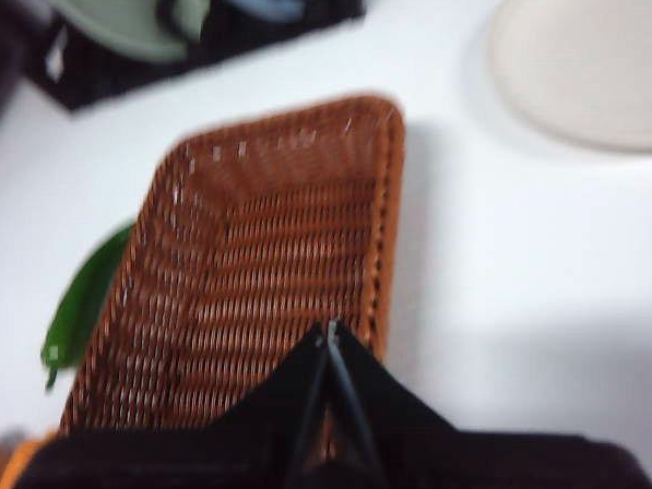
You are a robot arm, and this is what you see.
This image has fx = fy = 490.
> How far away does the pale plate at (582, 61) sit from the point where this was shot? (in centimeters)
31.7 centimeters.
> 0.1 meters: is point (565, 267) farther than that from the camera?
Yes.
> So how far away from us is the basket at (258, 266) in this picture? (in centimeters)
34.8 centimeters.
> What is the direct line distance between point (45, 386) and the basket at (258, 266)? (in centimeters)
20.0 centimeters.
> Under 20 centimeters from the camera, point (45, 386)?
No.
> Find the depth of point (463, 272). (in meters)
0.290 meters.
